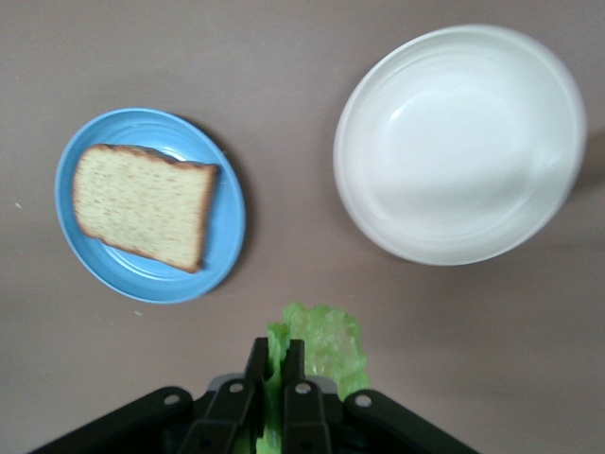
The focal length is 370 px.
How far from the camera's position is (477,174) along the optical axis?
328 mm

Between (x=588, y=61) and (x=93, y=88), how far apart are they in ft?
1.486

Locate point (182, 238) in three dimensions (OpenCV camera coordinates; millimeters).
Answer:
(-123, 10, 368)

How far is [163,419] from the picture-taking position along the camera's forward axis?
0.102m

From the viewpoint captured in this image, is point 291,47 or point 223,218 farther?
point 223,218

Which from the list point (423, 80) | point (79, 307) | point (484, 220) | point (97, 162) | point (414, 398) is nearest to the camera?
point (423, 80)

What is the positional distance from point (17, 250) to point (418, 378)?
486mm

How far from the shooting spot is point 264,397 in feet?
0.424

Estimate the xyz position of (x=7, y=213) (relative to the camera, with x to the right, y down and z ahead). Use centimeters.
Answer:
(-34.4, -1.8, 41.8)

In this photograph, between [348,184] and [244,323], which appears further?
[244,323]

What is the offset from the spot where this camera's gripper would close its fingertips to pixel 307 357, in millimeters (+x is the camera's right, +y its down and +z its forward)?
(12, 4, 16)

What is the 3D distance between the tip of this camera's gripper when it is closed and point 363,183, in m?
0.210

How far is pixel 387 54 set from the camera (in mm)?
319

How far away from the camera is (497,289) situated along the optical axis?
1.179 ft

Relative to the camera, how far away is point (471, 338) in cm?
37.6

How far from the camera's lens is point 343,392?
0.590 ft

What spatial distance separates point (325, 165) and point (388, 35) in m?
0.124

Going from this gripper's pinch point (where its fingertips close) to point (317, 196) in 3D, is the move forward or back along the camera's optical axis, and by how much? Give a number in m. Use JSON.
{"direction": "forward", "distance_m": 0.197}

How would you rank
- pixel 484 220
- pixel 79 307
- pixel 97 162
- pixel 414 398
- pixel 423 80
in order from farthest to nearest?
pixel 79 307
pixel 414 398
pixel 97 162
pixel 484 220
pixel 423 80

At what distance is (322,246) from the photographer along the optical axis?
374mm

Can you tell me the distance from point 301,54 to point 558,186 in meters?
0.251

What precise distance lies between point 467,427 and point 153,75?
0.499 metres

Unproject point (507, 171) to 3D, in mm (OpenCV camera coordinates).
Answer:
(180, -50, 323)

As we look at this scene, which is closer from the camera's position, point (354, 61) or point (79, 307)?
point (354, 61)

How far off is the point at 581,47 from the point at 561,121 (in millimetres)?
63

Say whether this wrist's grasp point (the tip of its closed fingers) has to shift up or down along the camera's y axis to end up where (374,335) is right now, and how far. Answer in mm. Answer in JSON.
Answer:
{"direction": "down", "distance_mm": 55}

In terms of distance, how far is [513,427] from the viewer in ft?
1.297
